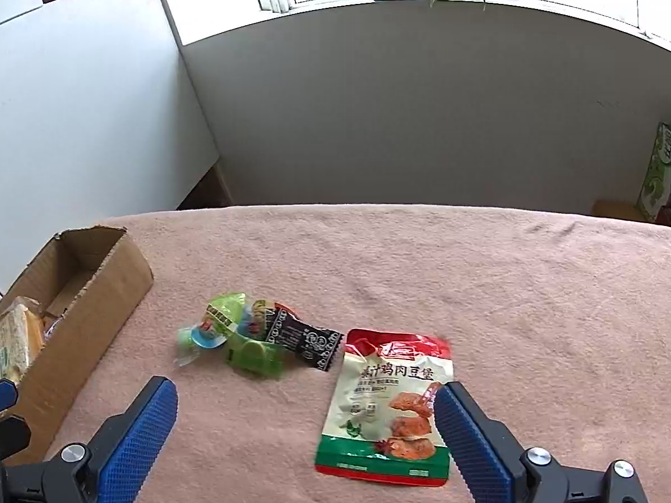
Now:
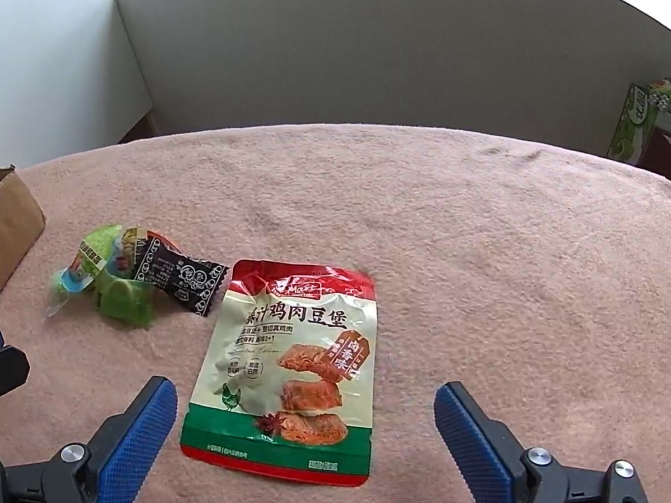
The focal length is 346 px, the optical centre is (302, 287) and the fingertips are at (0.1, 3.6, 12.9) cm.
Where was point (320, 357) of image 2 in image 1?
[417, 400]
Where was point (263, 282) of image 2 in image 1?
[373, 347]
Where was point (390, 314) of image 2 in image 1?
[461, 369]
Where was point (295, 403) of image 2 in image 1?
[401, 432]
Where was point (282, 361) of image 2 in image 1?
[392, 404]
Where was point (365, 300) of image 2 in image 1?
[444, 360]
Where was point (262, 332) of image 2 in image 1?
[376, 384]
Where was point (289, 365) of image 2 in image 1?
[397, 406]
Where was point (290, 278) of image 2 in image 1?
[392, 344]
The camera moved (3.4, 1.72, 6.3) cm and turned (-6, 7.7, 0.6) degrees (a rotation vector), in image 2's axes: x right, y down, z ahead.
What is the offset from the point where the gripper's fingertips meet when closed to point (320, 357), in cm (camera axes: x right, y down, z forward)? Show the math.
Match in image 1: (417, 400)
Lens distortion: too large to triangulate
Estimated depth: about 13.4 cm
Right of the camera = (x - centre x) * depth / focal length = (320 - 302) * 13.4 / 346 = 0.7 cm
Down from the camera = (y - centre y) * depth / focal length = (357 - 287) * 13.4 / 346 = 2.7 cm
Offset = (right, down, depth) - fingertips = (0.7, 2.7, 13.4) - (0.1, 3.6, 12.9) = (0.6, -0.9, 0.5) cm
Between the fingers? maybe
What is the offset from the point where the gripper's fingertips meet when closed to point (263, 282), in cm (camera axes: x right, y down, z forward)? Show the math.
Match in image 1: (373, 347)
Lens distortion: small
Corrected for the turn = (373, 347) rotated by (6, -7.7, -0.6) degrees = (325, 309)
Parallax in x = 325 - 263 = 62 px
Pixels from centre = 325 - 302 = 23 px
Depth = (focal length * move right - pixels from centre * move ahead) / parallax = (346 * 3.4 - 23 * 6.3) / 62 = (1176.4 - 144.9) / 62 = 1031.5 / 62 = 16.6 cm
Right of the camera = (x - centre x) * depth / focal length = (263 - 302) * 16.6 / 346 = -1.9 cm
Down from the camera = (y - centre y) * depth / focal length = (282 - 287) * 16.6 / 346 = -0.2 cm
Offset = (right, down, depth) - fingertips = (-1.9, -0.2, 16.6) - (0.1, 3.6, 12.9) = (-2.0, -3.8, 3.7) cm
Between the fingers? no
